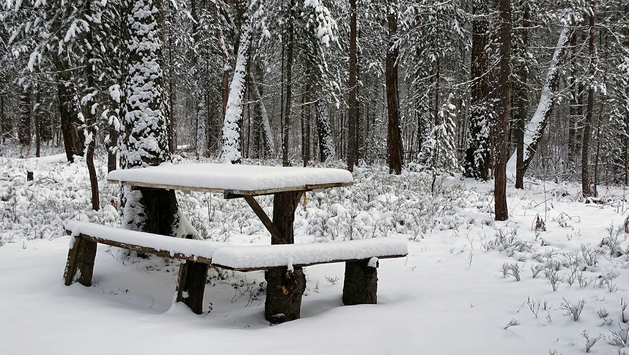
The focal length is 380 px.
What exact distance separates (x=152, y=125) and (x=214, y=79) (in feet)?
53.7

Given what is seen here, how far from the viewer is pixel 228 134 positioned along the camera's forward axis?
13.3m

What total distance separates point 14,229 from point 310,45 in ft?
32.3

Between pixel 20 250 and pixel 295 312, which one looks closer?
pixel 295 312

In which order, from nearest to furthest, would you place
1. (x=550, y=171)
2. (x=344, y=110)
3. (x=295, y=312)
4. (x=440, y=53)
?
1. (x=295, y=312)
2. (x=440, y=53)
3. (x=550, y=171)
4. (x=344, y=110)

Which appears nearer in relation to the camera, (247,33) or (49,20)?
(49,20)

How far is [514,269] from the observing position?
192 inches

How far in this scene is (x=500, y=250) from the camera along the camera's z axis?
6.07m

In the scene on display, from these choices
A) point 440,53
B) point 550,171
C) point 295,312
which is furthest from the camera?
point 550,171

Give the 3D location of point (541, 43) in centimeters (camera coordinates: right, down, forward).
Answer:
(1272, -748, 2148)

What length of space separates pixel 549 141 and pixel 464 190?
31.6 meters

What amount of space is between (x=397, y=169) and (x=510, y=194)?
14.1 ft

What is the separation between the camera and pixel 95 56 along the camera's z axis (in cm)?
829

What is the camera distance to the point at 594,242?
620 cm

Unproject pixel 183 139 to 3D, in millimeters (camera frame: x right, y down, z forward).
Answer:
(-15216, -4404, 44375)

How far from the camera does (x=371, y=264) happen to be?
428 cm

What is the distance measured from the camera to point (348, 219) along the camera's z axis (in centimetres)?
796

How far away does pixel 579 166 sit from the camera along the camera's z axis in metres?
22.7

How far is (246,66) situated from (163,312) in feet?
33.9

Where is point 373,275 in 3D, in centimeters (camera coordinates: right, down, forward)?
(67, 112, 435)

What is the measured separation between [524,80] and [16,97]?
2875 centimetres

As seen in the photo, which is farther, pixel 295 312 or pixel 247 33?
pixel 247 33

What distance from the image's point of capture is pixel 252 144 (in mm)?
24234
